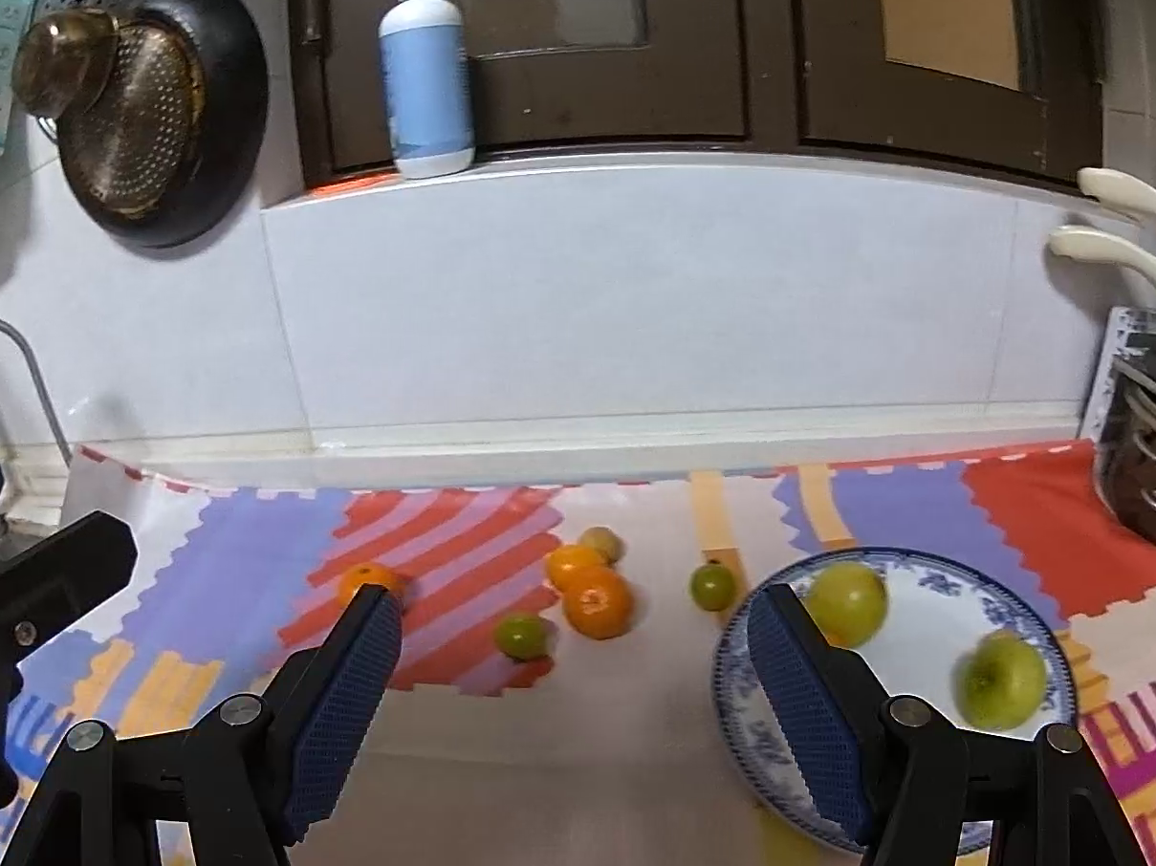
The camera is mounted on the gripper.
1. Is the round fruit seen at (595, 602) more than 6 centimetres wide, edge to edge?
No.
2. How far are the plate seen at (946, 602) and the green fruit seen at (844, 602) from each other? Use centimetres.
9.4
